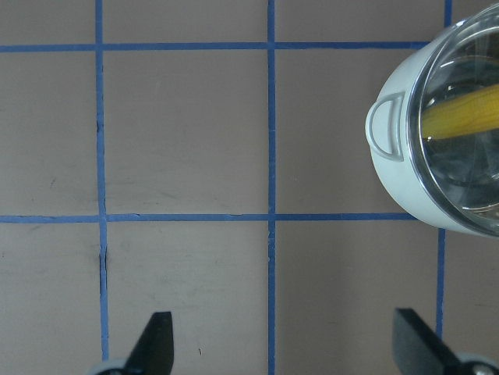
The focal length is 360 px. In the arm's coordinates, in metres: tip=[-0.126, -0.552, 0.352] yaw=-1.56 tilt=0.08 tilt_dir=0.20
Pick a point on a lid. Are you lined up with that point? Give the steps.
Lid: at (454, 105)
Going straight down, the gripper lands at: (264, 221)
Offset right in the image ≈ 0.224 m
Offset up in the image ≈ 0.146 m
Image right, in the arm's axes = (cos(yaw), sin(yaw)) = (cos(-1.56), sin(-1.56)) = (0.011, -1.000)
Image up, in the arm's axes = (-sin(yaw), cos(yaw)) = (1.000, 0.011)
Move = offset right × image right + offset up × image up = 0.224 × (0.011, -1.000) + 0.146 × (1.000, 0.011) = (0.148, -0.222) m
Goal = tip + move = (-0.126, -0.552) + (0.148, -0.222) = (0.022, -0.774) m
Length of the move = √(0.148² + (-0.222)²) = 0.267 m
Lined up (within 0.02 m)? 0.267 ≥ 0.02, so no
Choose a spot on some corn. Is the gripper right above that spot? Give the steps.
Corn: at (470, 113)
Going straight down, the gripper lands at: (264, 221)
Offset right in the image ≈ 0.238 m
Offset up in the image ≈ 0.134 m
Image right, in the arm's axes = (cos(yaw), sin(yaw)) = (cos(-1.56), sin(-1.56)) = (0.011, -1.000)
Image up, in the arm's axes = (-sin(yaw), cos(yaw)) = (1.000, 0.011)
Move = offset right × image right + offset up × image up = 0.238 × (0.011, -1.000) + 0.134 × (1.000, 0.011) = (0.137, -0.237) m
Goal = tip + move = (-0.126, -0.552) + (0.137, -0.237) = (0.011, -0.789) m
Length of the move = √(0.137² + (-0.237)²) = 0.274 m
Lined up (within 0.02 m)? 0.274 ≥ 0.02, so no
